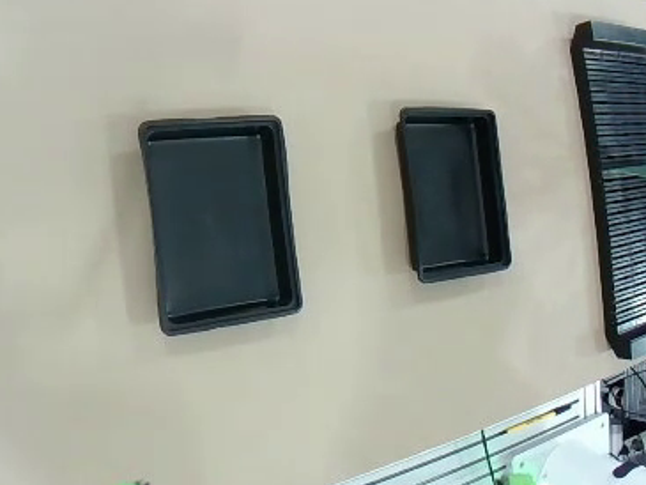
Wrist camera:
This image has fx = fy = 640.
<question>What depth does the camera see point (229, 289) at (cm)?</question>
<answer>roughly 60.4cm</answer>
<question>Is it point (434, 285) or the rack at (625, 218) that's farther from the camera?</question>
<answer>the rack at (625, 218)</answer>
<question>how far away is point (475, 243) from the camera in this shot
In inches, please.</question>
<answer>roughly 29.3in</answer>
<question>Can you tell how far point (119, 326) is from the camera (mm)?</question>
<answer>roughly 557mm</answer>
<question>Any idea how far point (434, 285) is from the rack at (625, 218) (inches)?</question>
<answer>roughly 13.8in</answer>
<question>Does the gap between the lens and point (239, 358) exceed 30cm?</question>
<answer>yes</answer>
